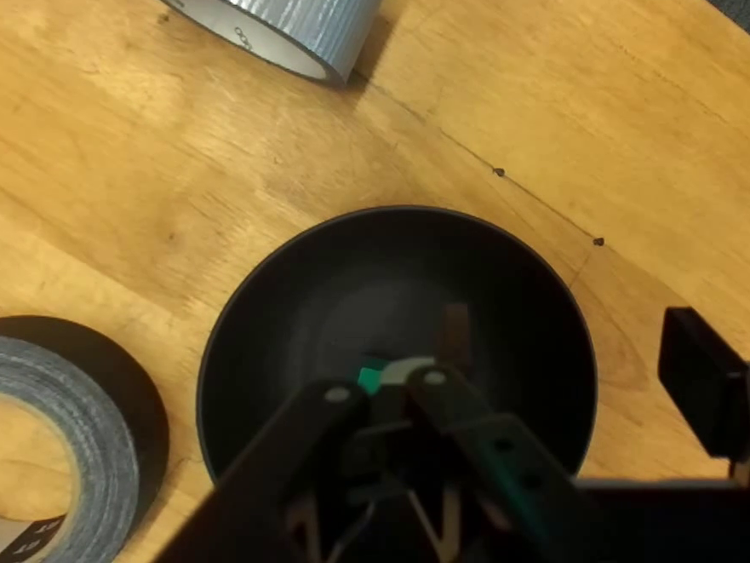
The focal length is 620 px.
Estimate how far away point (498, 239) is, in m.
0.272
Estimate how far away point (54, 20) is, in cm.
29.5
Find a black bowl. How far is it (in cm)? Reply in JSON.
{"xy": [338, 306], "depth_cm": 31.5}
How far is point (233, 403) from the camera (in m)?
0.271
